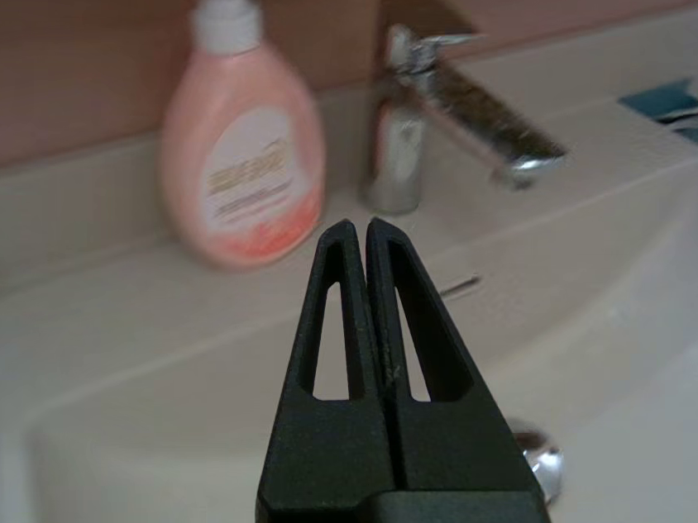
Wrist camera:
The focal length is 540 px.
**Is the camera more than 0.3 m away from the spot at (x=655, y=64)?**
Yes

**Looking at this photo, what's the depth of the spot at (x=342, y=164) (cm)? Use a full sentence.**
In this image, the depth of the spot at (x=342, y=164) is roughly 44.4 cm.

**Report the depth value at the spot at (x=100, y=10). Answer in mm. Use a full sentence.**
The camera sees the spot at (x=100, y=10) at a depth of 305 mm.

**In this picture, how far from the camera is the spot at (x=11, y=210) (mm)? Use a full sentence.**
Relative to the camera, the spot at (x=11, y=210) sits at a depth of 343 mm.

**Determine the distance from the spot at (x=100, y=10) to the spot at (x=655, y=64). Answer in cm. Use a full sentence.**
Between the spot at (x=100, y=10) and the spot at (x=655, y=64), the distance is 51.5 cm.

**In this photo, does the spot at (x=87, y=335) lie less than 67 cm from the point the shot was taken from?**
Yes

